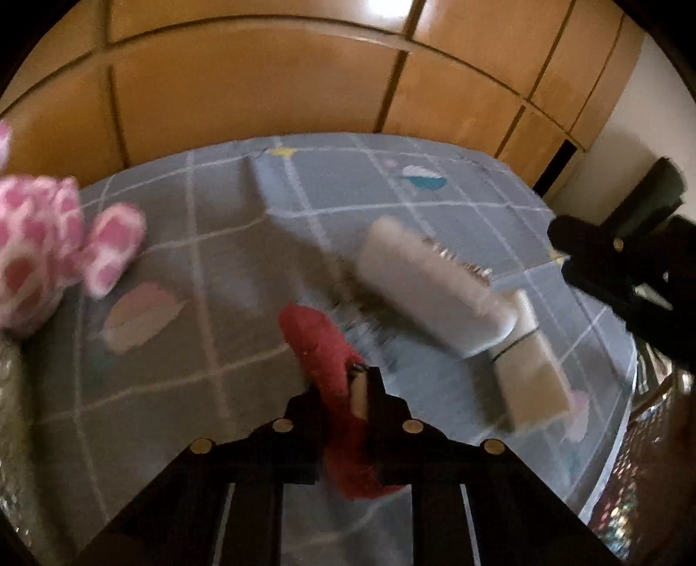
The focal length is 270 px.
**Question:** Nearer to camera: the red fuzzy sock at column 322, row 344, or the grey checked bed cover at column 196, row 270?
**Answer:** the red fuzzy sock

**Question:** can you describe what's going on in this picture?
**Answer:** a black gripper is reaching over a grey cover with pale checked lines, right at a soft red item. a whitish item and a cream one lie nearby, and part of a pink and white patterned plush-looking thing shows on the left. curved brown panels run along the back.

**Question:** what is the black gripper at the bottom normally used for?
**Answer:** it's used for grabbing and picking things up.

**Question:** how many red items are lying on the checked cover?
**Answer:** there's just one.

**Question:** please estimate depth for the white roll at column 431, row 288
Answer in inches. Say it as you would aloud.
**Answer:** six inches

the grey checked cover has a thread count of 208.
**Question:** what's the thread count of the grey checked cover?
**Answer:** its thread count is 208.

